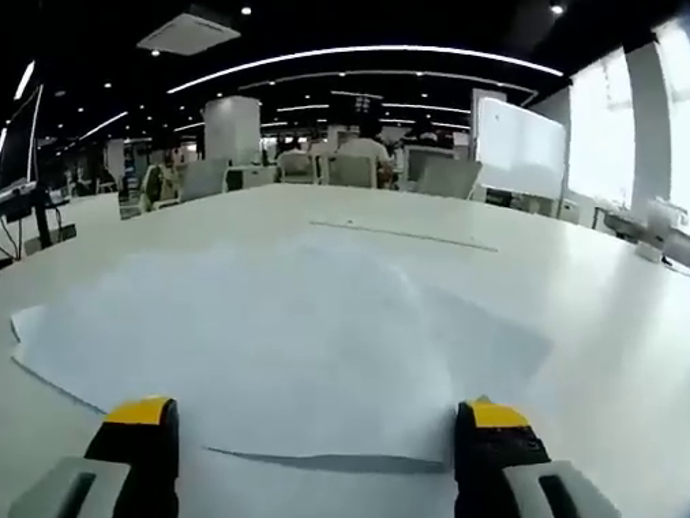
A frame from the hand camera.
camera distance difference the white pillar at pixel (232,130) vs the big white table at pixel (289,225)	481.2 centimeters
depth to pixel (377,436)	10.1 centimeters
closer one (pixel (96,383), pixel (100,261))	pixel (96,383)
